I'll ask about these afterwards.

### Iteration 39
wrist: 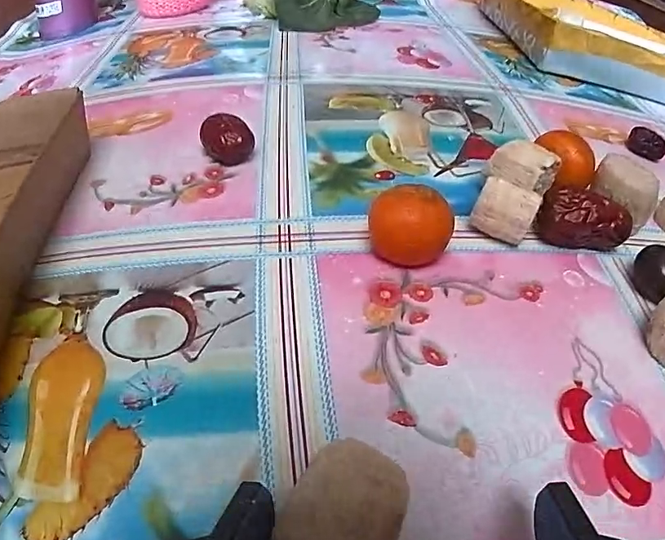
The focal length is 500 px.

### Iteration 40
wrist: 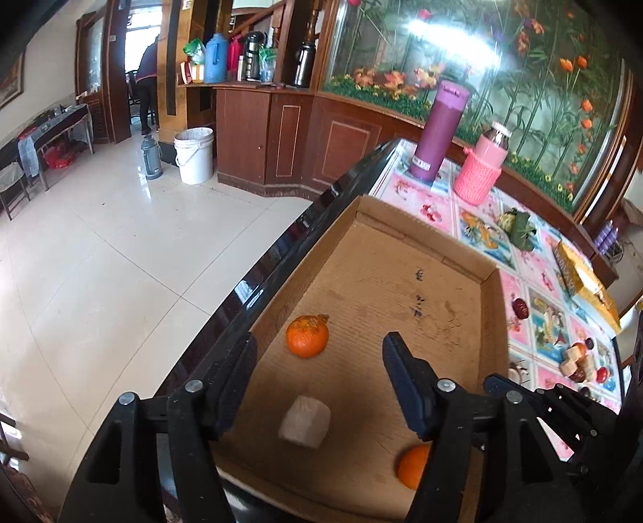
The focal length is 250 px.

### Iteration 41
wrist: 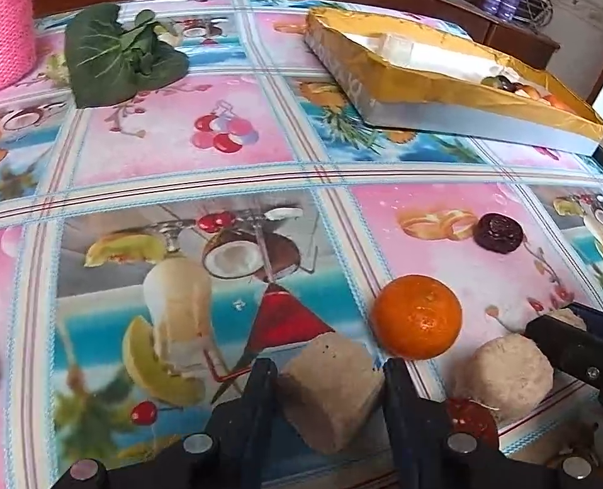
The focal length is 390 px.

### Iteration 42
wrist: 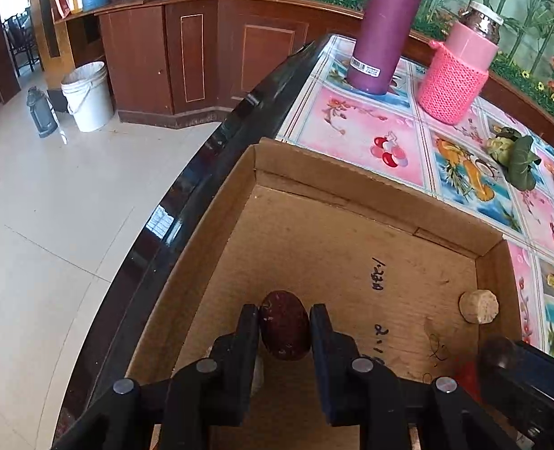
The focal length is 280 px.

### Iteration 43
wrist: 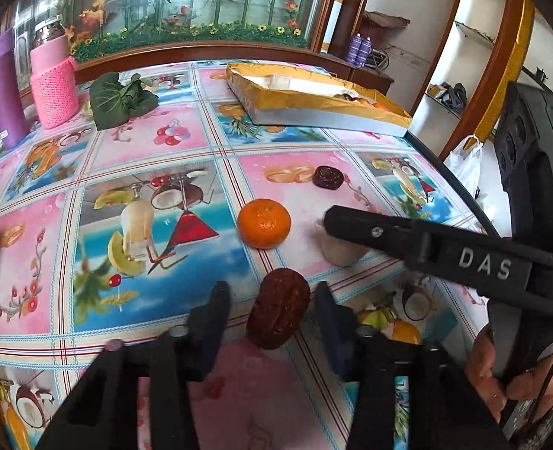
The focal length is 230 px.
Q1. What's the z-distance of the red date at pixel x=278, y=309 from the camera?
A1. 4.1 inches, roughly.

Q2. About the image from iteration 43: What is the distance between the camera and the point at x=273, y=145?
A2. 9.1 inches from the camera.

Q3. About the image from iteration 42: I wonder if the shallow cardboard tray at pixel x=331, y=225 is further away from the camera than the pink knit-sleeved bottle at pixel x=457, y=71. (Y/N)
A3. N

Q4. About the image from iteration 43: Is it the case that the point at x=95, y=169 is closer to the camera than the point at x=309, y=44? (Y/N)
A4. Y

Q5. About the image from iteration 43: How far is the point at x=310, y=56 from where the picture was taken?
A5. It's about 42.0 inches away.

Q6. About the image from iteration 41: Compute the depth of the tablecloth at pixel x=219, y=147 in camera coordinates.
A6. 8.4 inches, roughly.

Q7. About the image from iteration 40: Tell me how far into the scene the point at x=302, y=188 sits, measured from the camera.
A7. It's roughly 63.1 inches from the lens.

